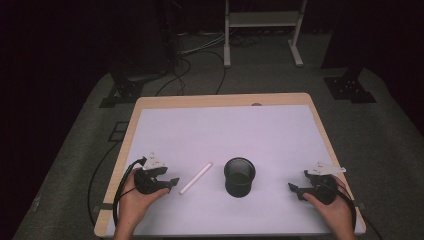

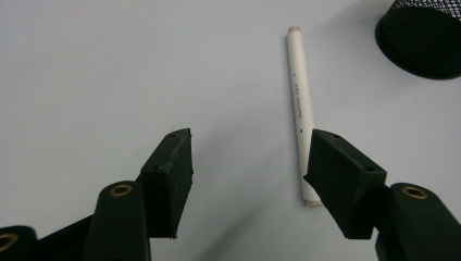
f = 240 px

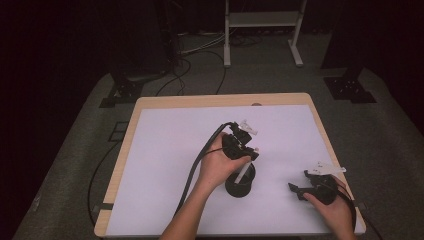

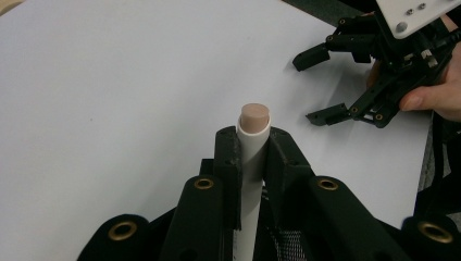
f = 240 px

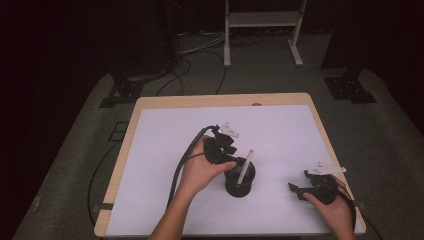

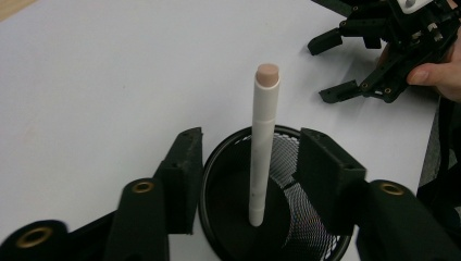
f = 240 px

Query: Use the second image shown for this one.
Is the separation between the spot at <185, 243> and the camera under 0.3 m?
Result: yes
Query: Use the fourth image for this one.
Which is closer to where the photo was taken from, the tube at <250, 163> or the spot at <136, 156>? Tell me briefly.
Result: The tube at <250, 163> is the nearer one.
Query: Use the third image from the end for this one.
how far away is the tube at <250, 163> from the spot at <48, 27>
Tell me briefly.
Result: Around 0.325 m, point to point.
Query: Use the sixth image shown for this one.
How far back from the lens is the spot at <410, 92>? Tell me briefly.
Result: Somewhere near 0.312 m.
